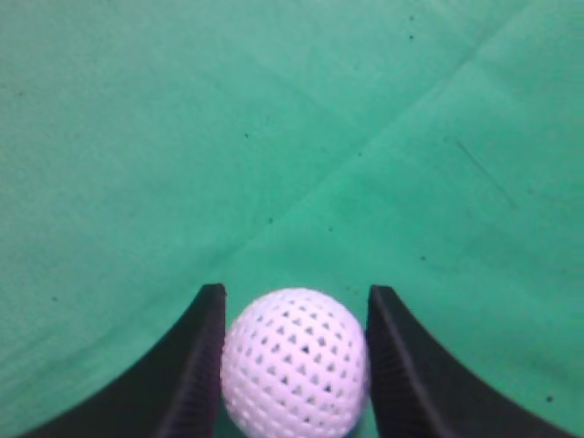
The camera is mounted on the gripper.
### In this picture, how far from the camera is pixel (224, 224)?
about 0.146 meters

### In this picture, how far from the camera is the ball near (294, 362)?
about 0.097 meters

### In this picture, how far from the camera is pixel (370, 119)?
about 0.150 meters

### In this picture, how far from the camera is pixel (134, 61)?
about 0.143 meters

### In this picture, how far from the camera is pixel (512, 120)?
about 0.154 meters

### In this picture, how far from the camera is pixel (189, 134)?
about 0.145 meters

